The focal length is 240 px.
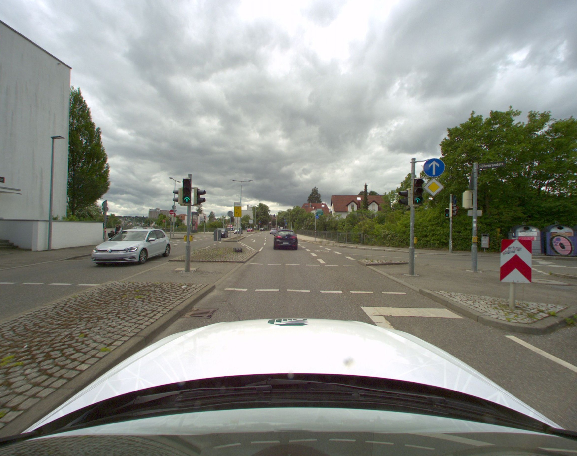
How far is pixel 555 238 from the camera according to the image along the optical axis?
12914 millimetres

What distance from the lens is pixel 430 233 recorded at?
17.5m

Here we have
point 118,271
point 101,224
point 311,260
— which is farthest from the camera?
point 101,224

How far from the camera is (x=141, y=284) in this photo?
225 inches

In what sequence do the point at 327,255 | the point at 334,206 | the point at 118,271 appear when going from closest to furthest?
the point at 118,271
the point at 327,255
the point at 334,206

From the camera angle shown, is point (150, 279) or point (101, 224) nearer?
point (150, 279)

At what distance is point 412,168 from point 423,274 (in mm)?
3415

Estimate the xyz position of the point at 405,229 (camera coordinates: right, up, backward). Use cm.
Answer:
(907, -9, -1875)

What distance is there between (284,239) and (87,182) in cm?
1520

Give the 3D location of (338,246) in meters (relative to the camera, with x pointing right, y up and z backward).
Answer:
(4.33, -1.57, -20.85)

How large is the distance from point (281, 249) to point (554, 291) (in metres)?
13.1

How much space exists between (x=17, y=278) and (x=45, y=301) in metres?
3.59

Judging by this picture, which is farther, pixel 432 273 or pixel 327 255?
pixel 327 255

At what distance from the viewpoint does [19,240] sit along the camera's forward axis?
501 inches

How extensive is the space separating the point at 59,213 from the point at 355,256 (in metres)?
19.6

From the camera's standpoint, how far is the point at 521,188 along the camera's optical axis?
1555 cm

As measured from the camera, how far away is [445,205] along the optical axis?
55.0 feet

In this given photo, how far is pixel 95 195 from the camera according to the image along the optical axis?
18.4 m

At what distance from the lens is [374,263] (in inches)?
391

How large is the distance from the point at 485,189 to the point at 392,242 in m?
6.81

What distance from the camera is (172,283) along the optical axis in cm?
591

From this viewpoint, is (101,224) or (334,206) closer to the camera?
(101,224)

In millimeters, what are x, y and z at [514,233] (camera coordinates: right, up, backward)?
(12736, -314, -13810)
